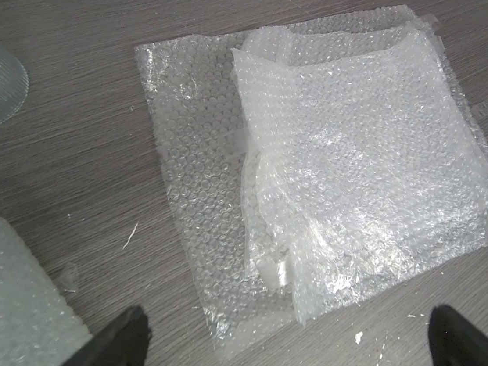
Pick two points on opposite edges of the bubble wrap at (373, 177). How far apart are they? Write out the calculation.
Real size: about 29.6 cm
Endpoints: (324, 37), (408, 278)
Size in the image = sqrt((408 - 324)^2 + (278 - 37)^2) = 255 px
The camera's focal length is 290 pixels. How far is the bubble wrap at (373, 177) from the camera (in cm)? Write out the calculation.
Distance from the camera = focal length * real size / size in the image = 290 * 29.6 / 255 = 33.7 cm
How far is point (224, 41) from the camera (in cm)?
36.0
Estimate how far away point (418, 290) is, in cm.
32.8
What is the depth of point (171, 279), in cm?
27.1
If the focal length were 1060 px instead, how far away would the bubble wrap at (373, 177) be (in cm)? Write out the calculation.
Distance from the camera = focal length * real size / size in the image = 1060 * 29.6 / 255 = 123.0 cm
